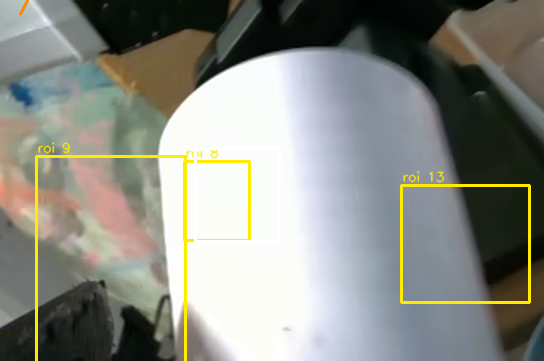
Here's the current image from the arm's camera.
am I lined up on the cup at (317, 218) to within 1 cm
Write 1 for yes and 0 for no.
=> 0
